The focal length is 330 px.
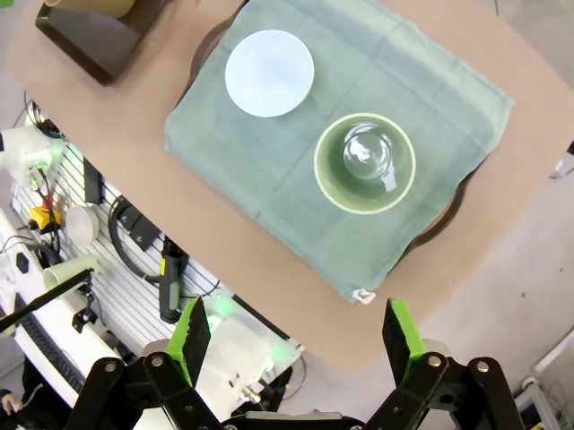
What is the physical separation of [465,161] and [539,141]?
12.6cm

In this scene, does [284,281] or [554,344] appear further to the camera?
[554,344]

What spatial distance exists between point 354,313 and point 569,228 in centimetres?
130.6

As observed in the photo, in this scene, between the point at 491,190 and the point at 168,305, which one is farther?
the point at 168,305

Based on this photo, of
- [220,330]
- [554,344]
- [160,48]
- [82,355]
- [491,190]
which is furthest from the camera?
[554,344]

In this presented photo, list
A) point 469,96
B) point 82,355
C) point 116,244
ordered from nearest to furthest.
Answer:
point 469,96 → point 116,244 → point 82,355

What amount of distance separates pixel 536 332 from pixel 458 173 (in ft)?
4.756

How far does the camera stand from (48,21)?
489 millimetres

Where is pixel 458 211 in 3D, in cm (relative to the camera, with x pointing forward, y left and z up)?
(40.5, -22.9, 1.4)

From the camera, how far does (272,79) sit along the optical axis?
0.370 meters

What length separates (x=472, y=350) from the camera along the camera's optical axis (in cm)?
132.4

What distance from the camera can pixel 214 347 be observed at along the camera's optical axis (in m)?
0.620

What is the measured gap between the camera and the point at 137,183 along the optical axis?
52.2 cm

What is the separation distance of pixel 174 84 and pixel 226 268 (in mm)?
307

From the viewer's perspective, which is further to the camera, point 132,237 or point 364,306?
point 132,237

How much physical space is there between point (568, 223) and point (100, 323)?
73.68 inches

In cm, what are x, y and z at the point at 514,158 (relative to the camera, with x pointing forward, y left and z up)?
(36.6, -30.6, 8.8)

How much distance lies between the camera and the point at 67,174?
29.53 inches

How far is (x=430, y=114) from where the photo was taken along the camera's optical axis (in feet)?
1.233

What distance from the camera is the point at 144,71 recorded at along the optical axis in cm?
46.4

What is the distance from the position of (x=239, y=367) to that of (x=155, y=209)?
0.343m

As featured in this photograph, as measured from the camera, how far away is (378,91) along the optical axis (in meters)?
0.386

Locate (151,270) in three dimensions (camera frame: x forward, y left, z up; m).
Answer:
(0.750, 0.345, -0.120)
